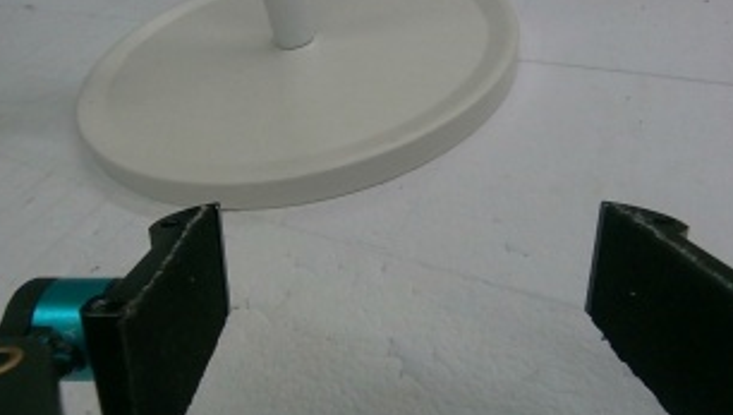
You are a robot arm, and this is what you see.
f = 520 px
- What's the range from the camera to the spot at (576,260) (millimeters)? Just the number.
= 150
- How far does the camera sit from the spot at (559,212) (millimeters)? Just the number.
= 165
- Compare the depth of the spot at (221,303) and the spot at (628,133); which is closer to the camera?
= spot at (221,303)
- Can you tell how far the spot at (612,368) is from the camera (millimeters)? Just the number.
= 126
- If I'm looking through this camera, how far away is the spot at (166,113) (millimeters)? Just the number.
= 217
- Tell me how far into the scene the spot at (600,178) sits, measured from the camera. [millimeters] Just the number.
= 173
